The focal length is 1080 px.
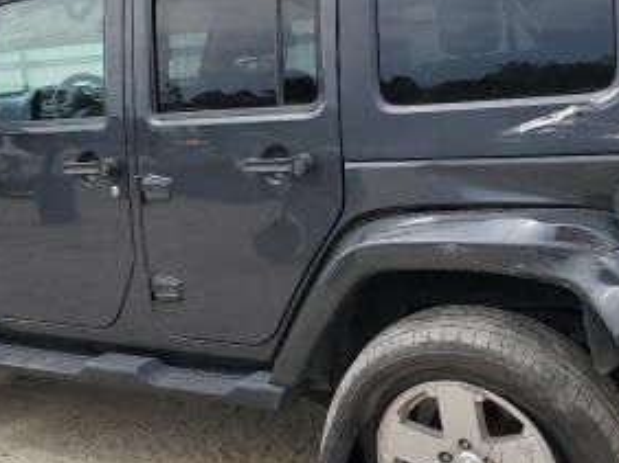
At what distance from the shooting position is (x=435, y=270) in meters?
3.22

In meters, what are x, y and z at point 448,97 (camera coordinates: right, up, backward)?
(0.40, 0.39, -3.11)

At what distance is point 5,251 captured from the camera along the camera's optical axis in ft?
13.9

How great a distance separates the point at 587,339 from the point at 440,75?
2.84ft

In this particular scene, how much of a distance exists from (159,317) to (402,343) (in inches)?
43.1

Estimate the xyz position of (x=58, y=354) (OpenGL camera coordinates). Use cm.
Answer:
(-98, -48, -421)

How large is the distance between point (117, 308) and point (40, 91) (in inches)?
35.8

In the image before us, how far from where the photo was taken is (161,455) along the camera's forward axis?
170 inches

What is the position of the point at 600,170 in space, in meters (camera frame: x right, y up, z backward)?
(0.77, 0.16, -2.84)

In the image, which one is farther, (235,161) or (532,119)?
(235,161)

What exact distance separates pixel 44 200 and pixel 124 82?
22.9 inches

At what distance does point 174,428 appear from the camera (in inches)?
181

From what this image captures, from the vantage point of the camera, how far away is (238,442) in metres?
4.39

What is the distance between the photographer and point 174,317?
12.4 ft

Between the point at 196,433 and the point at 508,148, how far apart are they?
2.14 meters

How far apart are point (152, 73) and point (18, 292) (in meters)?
1.10

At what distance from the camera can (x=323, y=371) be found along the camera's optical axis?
11.5ft

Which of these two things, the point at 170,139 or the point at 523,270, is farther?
the point at 170,139

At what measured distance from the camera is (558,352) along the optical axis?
2941 mm

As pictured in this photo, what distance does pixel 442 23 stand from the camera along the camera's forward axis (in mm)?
3130
